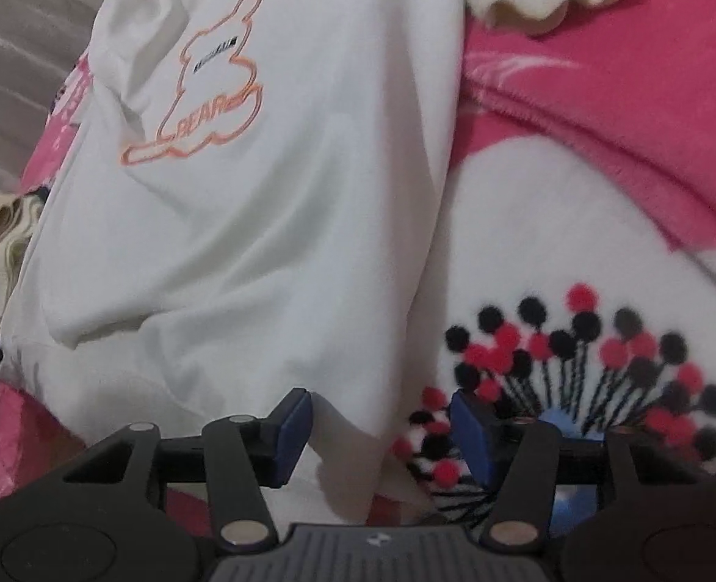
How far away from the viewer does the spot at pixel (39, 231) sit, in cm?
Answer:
41.2 cm.
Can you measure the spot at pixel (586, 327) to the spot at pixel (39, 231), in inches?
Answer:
20.3 in.
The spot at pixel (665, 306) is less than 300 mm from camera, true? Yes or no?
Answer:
Yes.
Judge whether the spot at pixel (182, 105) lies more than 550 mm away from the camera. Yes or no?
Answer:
No.
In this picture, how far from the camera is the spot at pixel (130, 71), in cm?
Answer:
36.9 cm.
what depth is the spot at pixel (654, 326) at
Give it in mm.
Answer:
119 mm.
